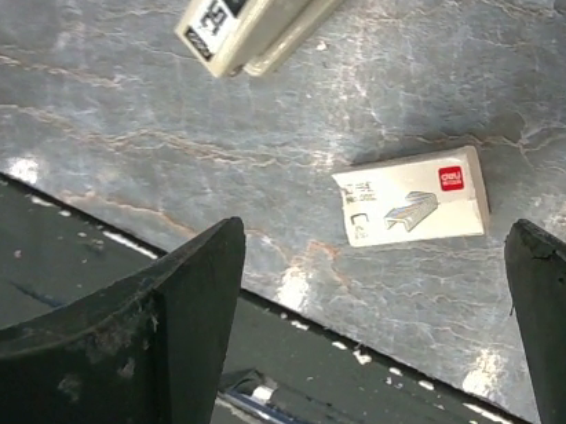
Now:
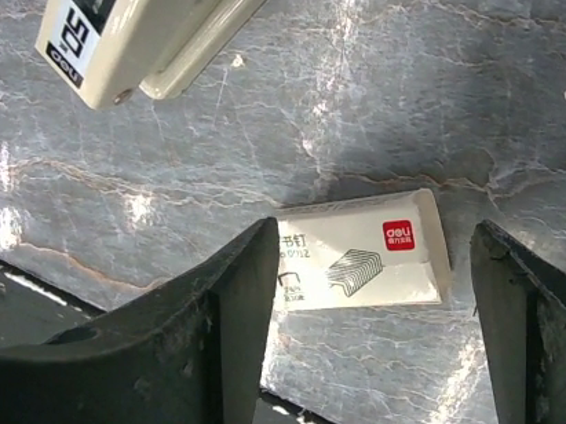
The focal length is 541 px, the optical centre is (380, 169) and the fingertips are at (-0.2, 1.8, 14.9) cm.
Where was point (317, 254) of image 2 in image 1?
[383, 197]
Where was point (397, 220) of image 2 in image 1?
[450, 166]
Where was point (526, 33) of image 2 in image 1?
[550, 21]
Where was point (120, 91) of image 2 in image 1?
[236, 66]
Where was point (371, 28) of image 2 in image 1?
[430, 18]
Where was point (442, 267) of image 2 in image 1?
[484, 209]
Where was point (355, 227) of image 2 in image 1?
[416, 174]
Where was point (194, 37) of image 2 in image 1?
[291, 26]
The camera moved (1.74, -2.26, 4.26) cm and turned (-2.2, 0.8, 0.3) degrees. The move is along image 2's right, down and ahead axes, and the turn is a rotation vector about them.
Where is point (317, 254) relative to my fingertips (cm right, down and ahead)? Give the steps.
In image 1: (383, 197)
Lens distortion: small
Without the rotation = (383, 197) rotated by (2.2, -0.8, -0.3) degrees = (376, 176)
Parallax in y = 176 - 254 = -78 px
Pixels from centre = 176 - 169 = 7 px
Depth = (focal length * move down - pixels from centre * move ahead) / parallax = (541 * (-2.26) - 7 * 4.26) / (-78) = (-1222.66 - 29.82) / (-78) = -1252.48 / (-78) = 16.1 cm
Right of the camera = (x - centre x) * depth / focal length = (317 - 380) * 16.1 / 541 = -1.9 cm
Down from the camera = (y - centre y) * depth / focal length = (254 - 169) * 16.1 / 541 = 2.5 cm
From the fingertips = (right, down, depth) - fingertips = (-1.9, 2.5, 16.1) - (-0.2, 1.8, 14.9) = (-1.7, 0.7, 1.2) cm
Is that point where the fingertips would close? maybe
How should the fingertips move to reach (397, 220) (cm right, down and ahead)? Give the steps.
In image 1: (450, 166)
Lens distortion: small
Without the rotation = (450, 166) rotated by (2.2, -0.8, -0.3) degrees = (442, 145)
Parallax in y = 145 - 220 = -75 px
Pixels from centre = 145 - 169 = -24 px
Depth = (focal length * move down - pixels from centre * move ahead) / parallax = (541 * (-2.26) - (-24) * 4.26) / (-75) = (-1222.66 - (-102.24)) / (-75) = -1120.42 / (-75) = 14.9 cm
Right of the camera = (x - centre x) * depth / focal length = (397 - 380) * 14.9 / 541 = 0.5 cm
Down from the camera = (y - centre y) * depth / focal length = (220 - 169) * 14.9 / 541 = 1.4 cm
From the fingertips = (right, down, depth) - fingertips = (0.5, 1.4, 14.9) - (-0.2, 1.8, 14.9) = (0.7, -0.4, 0.0) cm
Is that point where the fingertips would close? yes
